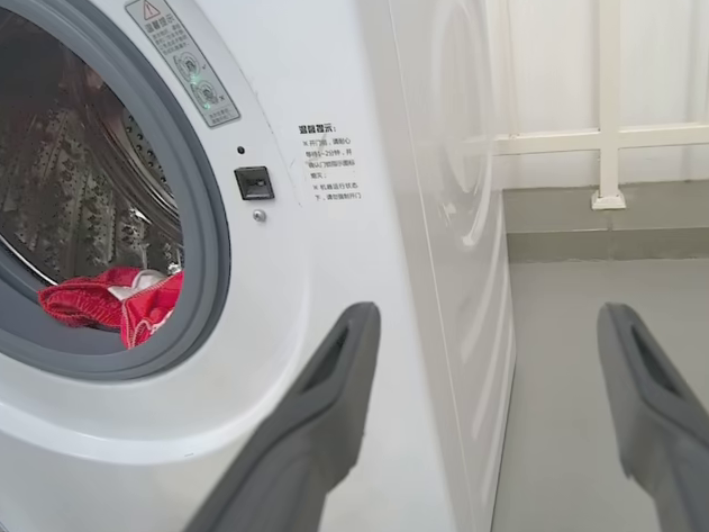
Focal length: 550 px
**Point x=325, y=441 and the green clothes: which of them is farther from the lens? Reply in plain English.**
I don't see any green clothes in this image.

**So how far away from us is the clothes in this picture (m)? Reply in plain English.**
Roughly 0.548m.

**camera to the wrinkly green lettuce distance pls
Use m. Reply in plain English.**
I can't tell, because I don't see any wrinkly green lettuce.

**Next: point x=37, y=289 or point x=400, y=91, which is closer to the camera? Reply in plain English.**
point x=400, y=91

